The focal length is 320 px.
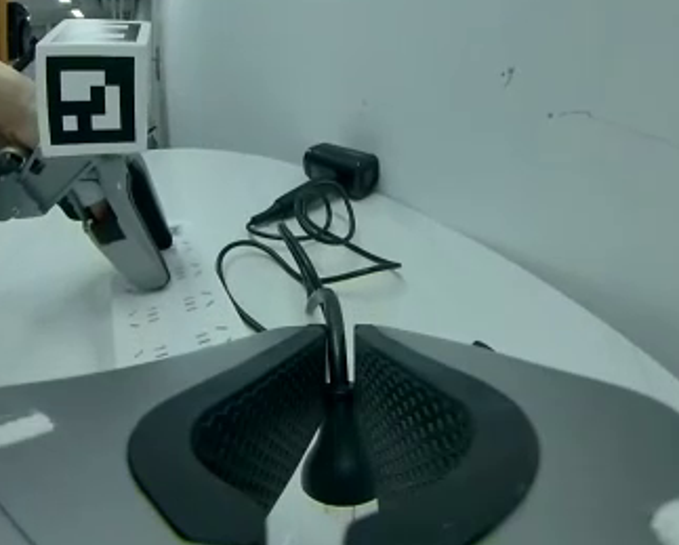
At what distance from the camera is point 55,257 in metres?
0.295

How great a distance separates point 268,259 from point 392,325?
0.147m

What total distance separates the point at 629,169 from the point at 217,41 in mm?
1317

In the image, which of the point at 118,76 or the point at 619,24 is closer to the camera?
the point at 118,76

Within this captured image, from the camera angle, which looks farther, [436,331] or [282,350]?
[436,331]

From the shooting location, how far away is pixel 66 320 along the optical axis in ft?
0.776

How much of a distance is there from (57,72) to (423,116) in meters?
0.406

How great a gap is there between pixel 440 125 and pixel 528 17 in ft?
0.566

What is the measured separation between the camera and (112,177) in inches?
7.00

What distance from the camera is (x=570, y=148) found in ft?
0.856

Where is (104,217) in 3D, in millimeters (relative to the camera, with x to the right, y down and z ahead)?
(-164, -28, 191)

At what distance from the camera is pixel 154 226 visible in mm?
278

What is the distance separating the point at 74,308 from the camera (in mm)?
249

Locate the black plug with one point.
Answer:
(339, 461)

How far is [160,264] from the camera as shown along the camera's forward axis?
0.242m

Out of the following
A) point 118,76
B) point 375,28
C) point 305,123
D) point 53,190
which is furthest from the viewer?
point 305,123

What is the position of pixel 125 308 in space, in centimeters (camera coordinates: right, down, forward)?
(-17.1, 3.8, 23.7)

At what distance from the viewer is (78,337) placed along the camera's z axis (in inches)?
9.01
